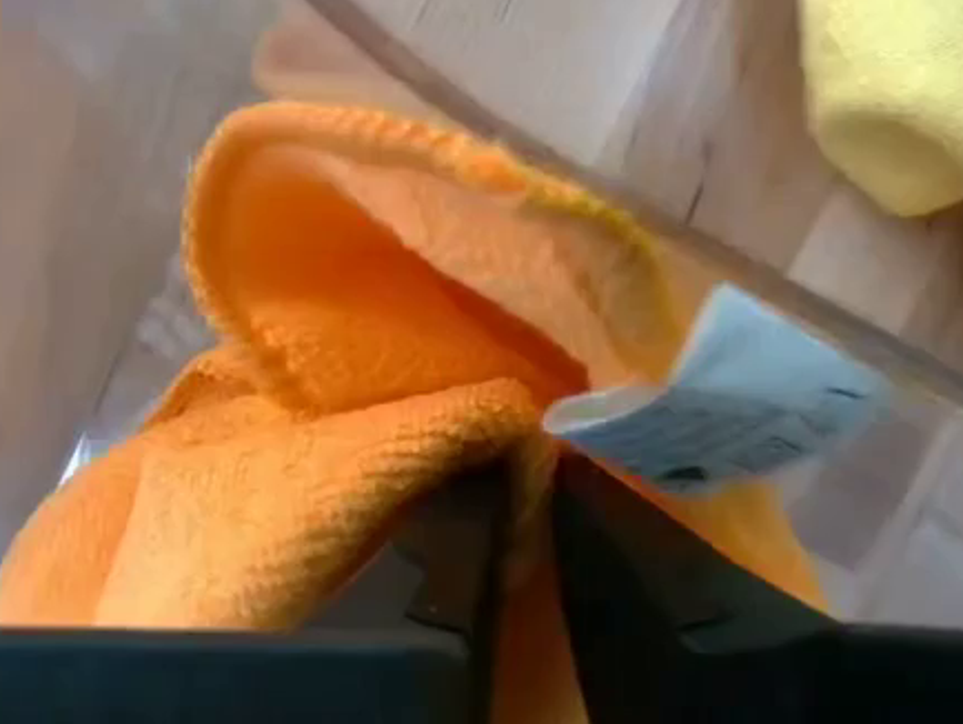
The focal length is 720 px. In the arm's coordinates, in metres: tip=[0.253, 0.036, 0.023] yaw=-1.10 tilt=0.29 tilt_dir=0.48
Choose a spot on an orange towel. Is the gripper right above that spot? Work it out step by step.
Orange towel: at (460, 431)
Where the gripper would land: (520, 449)
Offset right in the picture ≈ -0.010 m
Offset up in the picture ≈ 0.013 m
Picture right, in the arm's axes = (cos(yaw), sin(yaw)) = (cos(-1.10), sin(-1.10)) = (0.454, -0.891)
Picture up, in the arm's axes = (-sin(yaw), cos(yaw)) = (0.891, 0.454)
Move = offset right × picture right + offset up × picture up = -0.010 × (0.454, -0.891) + 0.013 × (0.891, 0.454) = (0.007, 0.015) m
Goal = tip + move = (0.253, 0.036) + (0.007, 0.015) = (0.260, 0.051) m
Distance to move = √(0.007² + 0.015²) = 0.017 m
Lined up (within 0.02 m)? 0.017 < 0.02, so yes
